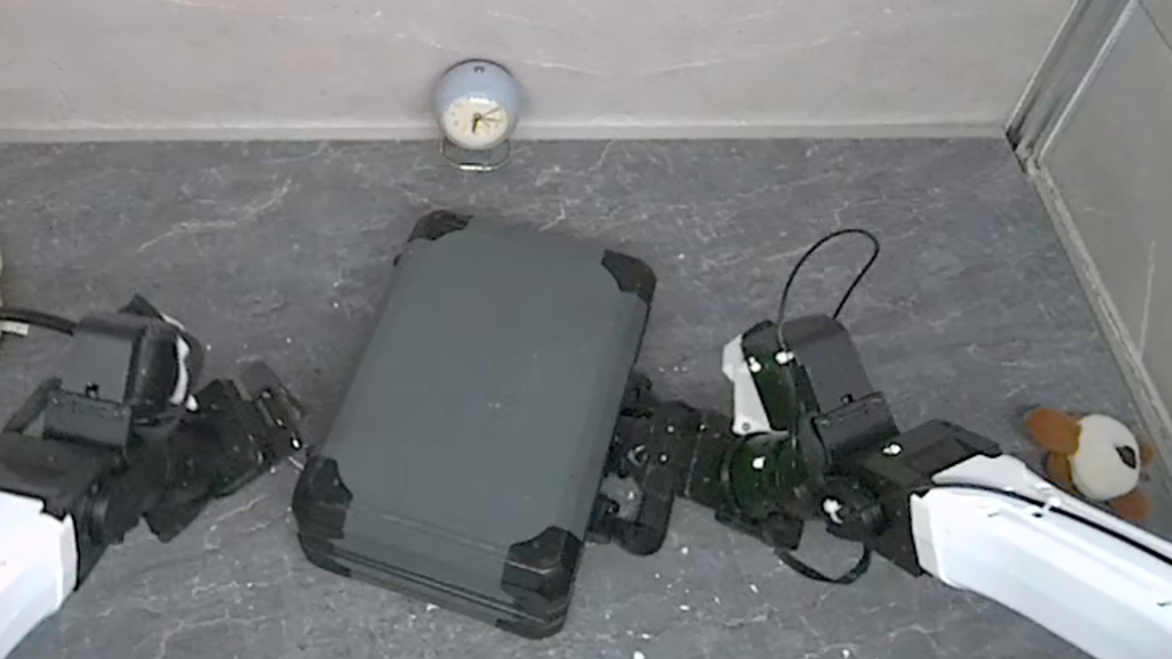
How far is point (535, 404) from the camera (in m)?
0.92
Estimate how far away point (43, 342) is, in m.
1.08
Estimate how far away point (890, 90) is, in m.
1.23
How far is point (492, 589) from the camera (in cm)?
83.3
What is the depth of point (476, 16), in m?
1.16
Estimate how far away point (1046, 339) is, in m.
1.07
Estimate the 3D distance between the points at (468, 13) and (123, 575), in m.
0.61
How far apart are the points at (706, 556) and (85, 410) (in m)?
0.53
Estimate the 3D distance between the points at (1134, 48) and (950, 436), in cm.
67.4
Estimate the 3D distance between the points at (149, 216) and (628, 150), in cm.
49.9
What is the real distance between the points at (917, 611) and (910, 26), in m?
0.58
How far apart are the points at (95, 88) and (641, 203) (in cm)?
58.0
